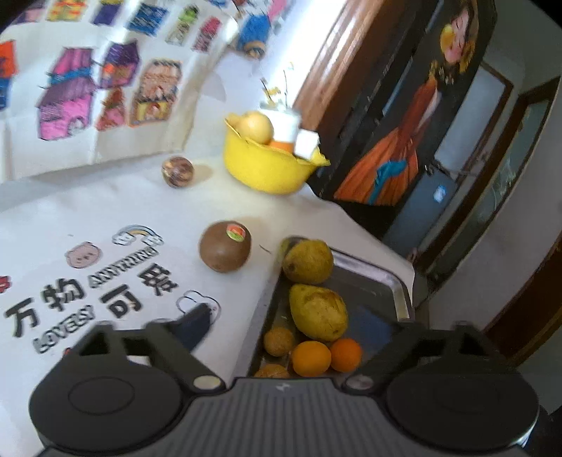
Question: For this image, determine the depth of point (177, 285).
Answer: About 23.8 centimeters.

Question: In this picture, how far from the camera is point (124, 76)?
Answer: About 23.0 centimeters.

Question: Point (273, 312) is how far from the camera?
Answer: About 25.9 centimeters.

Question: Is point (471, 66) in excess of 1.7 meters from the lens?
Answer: No.

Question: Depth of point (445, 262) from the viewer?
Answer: About 204.1 centimeters.

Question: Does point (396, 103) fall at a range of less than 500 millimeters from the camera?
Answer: No.

